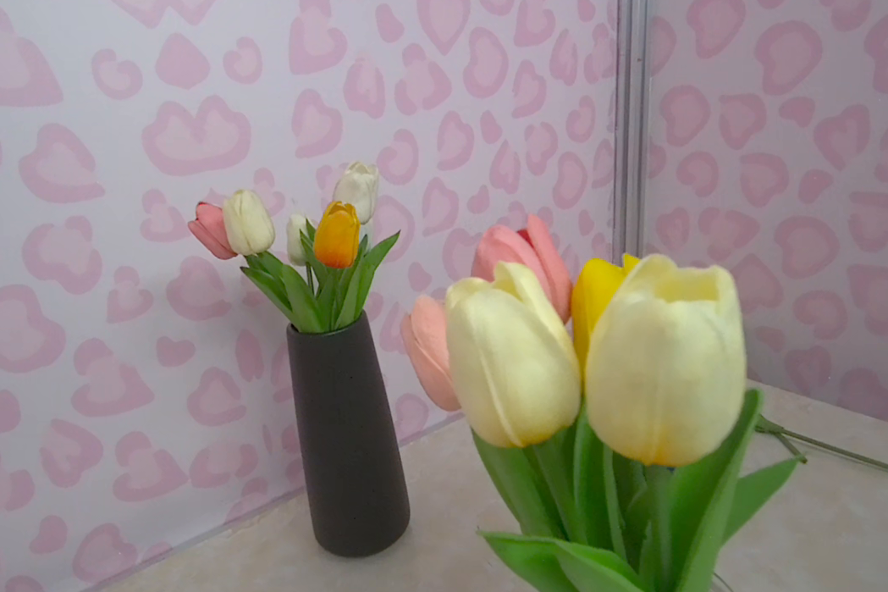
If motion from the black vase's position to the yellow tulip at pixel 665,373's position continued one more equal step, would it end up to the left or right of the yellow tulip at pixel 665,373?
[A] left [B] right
B
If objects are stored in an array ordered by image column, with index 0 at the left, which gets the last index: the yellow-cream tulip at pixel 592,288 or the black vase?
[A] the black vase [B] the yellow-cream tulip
B
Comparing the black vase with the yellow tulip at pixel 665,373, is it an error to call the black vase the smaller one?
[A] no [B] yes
B
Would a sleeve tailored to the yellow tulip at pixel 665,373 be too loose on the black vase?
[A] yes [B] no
B
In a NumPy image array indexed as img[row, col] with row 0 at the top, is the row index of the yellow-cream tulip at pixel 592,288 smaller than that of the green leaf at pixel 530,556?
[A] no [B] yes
B
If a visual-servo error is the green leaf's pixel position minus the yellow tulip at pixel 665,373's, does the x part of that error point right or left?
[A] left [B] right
A
